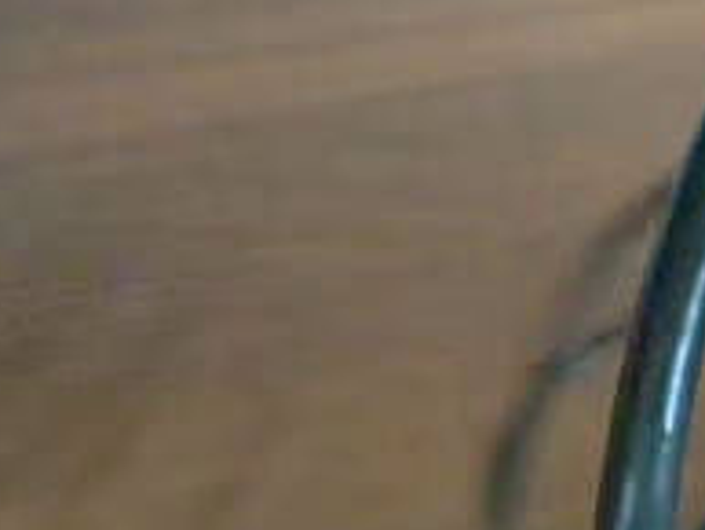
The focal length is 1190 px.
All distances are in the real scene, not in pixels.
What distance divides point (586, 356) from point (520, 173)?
105 mm

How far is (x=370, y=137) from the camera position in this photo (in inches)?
23.35

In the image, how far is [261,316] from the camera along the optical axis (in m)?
0.539

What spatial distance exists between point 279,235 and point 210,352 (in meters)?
0.066

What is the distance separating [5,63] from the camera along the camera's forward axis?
2.048 ft

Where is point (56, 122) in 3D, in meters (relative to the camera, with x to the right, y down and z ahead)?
(-0.133, -0.068, 0.604)

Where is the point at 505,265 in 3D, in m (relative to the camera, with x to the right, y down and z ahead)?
(0.072, 0.000, 0.548)

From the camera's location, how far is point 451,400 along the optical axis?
510mm

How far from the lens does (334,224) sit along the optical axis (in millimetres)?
564

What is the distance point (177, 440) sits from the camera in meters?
0.507

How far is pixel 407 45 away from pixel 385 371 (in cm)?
19.3

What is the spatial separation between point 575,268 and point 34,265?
0.771ft

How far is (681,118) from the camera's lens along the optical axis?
59.3 cm

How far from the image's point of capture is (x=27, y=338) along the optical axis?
1.762 ft

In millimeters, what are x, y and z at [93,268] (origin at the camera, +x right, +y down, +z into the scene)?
(-107, 1, 556)

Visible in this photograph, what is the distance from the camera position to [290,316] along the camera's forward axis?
53.8cm

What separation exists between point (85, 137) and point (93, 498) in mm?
183

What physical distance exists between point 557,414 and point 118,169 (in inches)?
9.20
